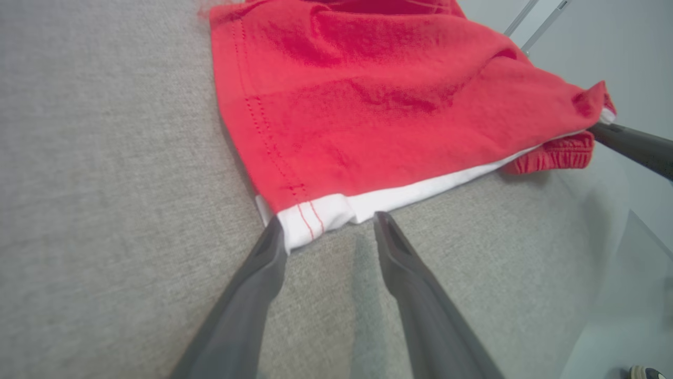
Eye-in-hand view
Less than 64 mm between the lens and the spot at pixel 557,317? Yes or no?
no

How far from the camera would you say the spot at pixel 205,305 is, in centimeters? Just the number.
8.1

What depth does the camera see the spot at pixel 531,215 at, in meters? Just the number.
0.191

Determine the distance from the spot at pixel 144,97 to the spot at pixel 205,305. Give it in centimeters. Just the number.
8.9

